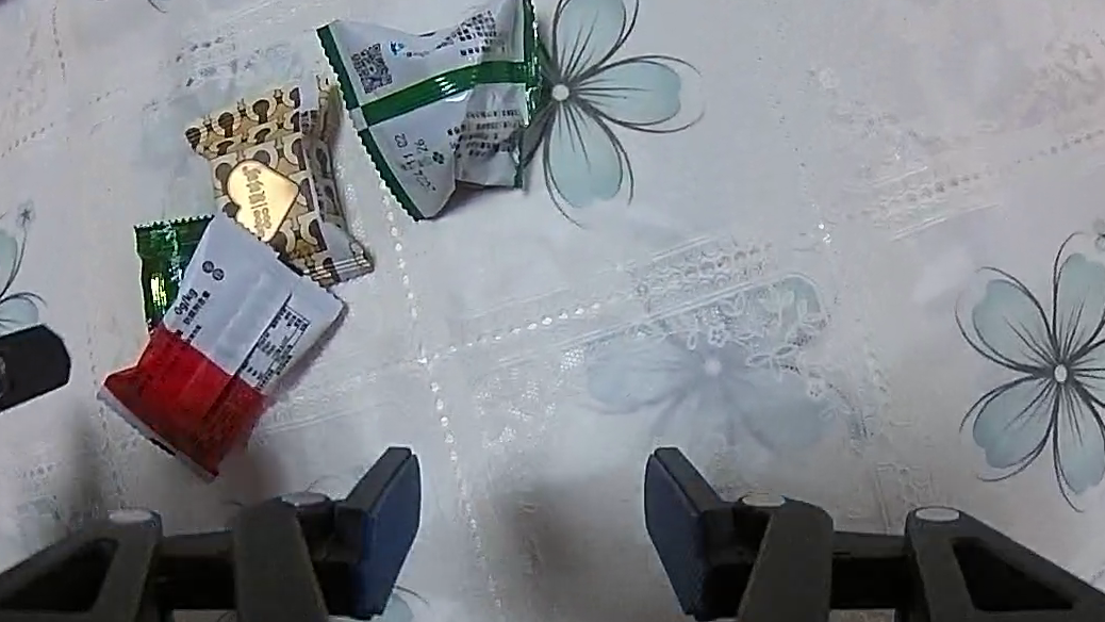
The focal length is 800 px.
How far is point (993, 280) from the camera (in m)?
0.220
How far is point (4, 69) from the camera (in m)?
0.294
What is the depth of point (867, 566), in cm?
8.5
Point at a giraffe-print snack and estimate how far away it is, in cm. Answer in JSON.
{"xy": [264, 147], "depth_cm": 24.3}
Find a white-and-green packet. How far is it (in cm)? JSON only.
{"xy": [442, 109], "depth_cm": 22.0}
